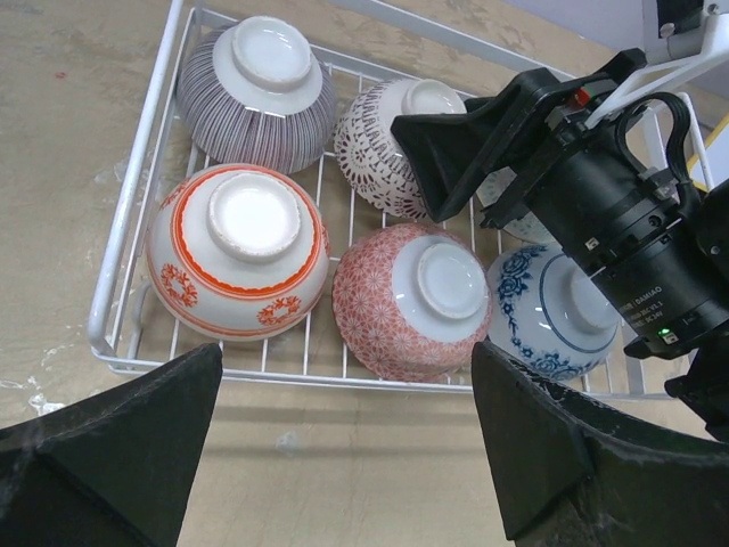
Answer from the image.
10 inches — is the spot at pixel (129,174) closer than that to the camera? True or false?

True

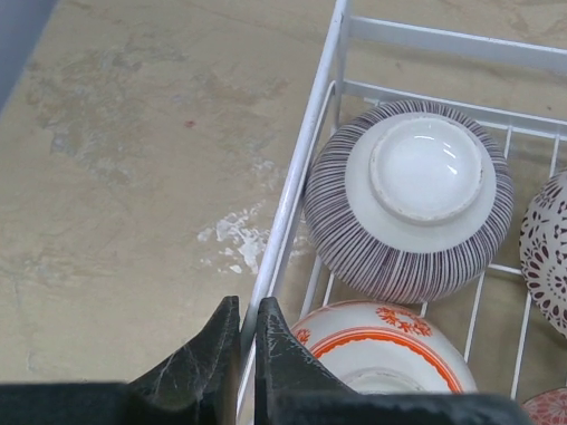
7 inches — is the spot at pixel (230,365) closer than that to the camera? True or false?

True

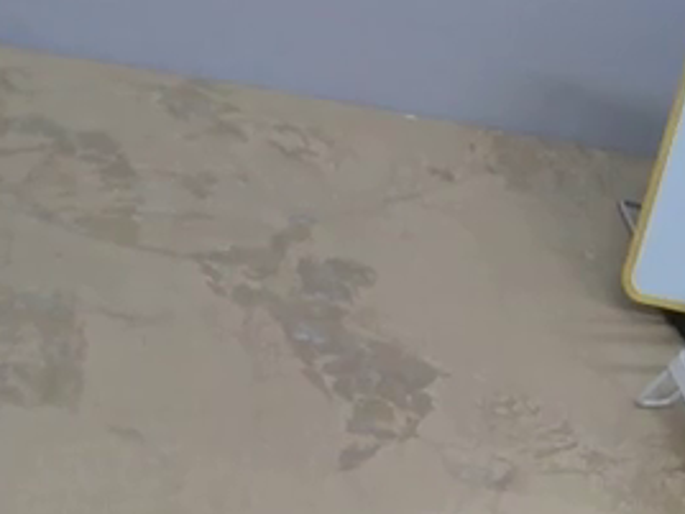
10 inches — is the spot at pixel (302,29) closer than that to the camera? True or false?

False

